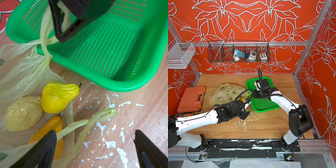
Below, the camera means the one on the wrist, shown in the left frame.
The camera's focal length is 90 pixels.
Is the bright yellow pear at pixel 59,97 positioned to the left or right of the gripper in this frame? Left.
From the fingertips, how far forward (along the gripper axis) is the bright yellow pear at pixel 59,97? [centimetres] 10.7 centimeters.
